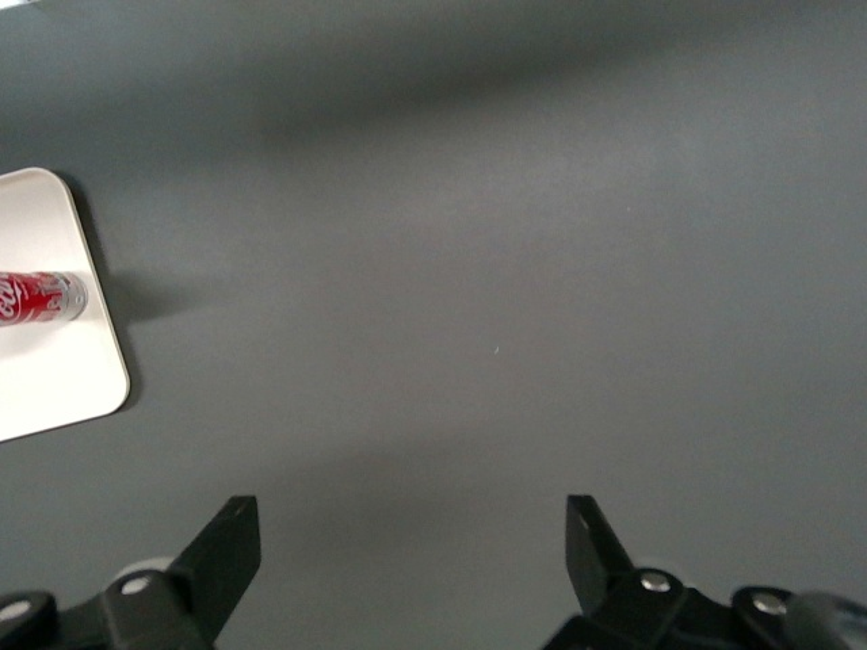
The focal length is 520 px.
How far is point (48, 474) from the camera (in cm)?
56.7
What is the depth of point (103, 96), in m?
0.532
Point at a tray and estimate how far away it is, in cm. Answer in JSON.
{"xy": [54, 393], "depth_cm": 55.9}
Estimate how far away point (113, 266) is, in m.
0.547
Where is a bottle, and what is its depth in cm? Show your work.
Position in the image: (41, 298)
Opposite edges: (44, 272), (44, 321)
Size in the image = 321 − 272 = 49 px
Real size ≈ 4.9 cm
Depth = focal length × real size ÷ size in the image = 520 × 4.9 ÷ 49 = 52.0 cm
